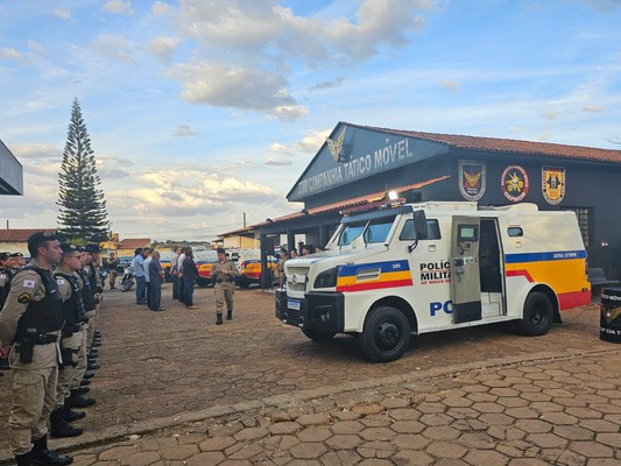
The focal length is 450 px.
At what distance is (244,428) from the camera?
14.3 feet

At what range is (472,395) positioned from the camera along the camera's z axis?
4.98 m

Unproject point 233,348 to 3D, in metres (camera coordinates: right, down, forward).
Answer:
(-1.34, 2.02, 7.86)

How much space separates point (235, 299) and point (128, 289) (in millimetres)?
8809

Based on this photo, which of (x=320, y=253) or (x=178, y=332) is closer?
(x=320, y=253)

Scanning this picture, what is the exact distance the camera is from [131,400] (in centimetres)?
533

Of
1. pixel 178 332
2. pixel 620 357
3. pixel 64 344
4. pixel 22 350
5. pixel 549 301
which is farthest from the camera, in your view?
pixel 178 332

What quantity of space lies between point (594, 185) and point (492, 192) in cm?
431

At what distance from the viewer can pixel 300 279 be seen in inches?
275

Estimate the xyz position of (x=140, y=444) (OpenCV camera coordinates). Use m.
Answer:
(-1.53, 1.91, 4.10)

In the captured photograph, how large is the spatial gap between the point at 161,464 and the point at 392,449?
6.26 feet

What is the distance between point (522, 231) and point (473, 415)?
4.59 metres

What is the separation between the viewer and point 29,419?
3.65 meters

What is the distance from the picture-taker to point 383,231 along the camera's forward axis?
280 inches

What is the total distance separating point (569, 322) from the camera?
368 inches

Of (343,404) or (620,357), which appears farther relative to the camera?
(620,357)

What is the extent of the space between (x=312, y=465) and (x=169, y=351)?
16.4ft

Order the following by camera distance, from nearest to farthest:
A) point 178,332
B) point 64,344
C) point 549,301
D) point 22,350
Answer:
point 22,350
point 64,344
point 549,301
point 178,332

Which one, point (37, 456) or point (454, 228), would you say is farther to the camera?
point (454, 228)

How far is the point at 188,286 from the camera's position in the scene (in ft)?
45.5

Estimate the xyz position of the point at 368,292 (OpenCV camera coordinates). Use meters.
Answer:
(0.84, 0.86, 6.44)

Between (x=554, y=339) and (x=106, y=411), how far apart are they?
23.1 ft

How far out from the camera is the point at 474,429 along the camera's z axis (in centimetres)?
410
